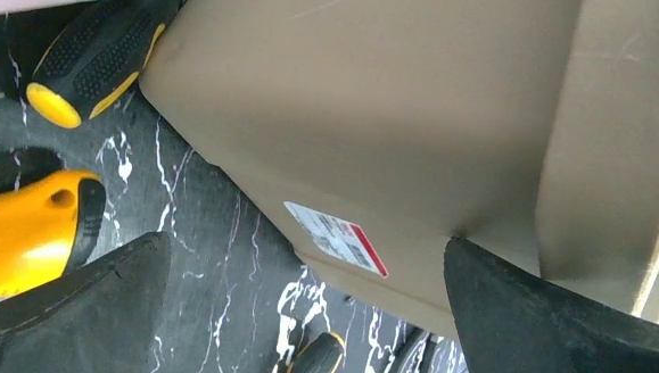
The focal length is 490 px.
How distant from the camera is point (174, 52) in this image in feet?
0.539

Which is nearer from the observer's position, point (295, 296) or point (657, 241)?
point (657, 241)

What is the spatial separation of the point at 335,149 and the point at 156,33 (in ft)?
0.262

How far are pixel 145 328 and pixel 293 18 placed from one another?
96mm

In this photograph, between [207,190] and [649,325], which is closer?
[649,325]

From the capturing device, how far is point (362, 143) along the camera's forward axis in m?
0.127

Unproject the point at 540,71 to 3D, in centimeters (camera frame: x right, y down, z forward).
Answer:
(4.4, -2.4, 10.3)

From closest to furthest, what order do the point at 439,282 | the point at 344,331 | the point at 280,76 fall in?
the point at 280,76 → the point at 439,282 → the point at 344,331

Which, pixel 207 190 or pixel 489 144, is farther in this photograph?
pixel 207 190

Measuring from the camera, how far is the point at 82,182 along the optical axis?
0.517ft

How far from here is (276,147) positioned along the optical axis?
157 mm

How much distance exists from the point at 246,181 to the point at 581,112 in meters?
0.148

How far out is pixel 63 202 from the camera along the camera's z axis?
154 mm

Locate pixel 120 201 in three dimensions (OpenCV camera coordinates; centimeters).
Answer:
(-8.3, 0.6, 19.3)

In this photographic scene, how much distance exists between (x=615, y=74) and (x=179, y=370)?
0.747ft

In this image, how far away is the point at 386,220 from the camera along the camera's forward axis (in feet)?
0.526

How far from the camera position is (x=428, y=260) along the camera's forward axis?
17.1 centimetres

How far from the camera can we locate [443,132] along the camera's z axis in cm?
11.0

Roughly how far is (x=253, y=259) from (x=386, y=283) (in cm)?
8.3

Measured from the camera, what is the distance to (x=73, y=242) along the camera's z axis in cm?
15.4

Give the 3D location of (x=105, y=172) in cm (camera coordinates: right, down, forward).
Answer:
(-8.6, -0.5, 18.4)

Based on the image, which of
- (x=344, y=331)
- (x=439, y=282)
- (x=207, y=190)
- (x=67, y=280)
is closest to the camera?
(x=67, y=280)

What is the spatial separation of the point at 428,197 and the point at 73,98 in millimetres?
109
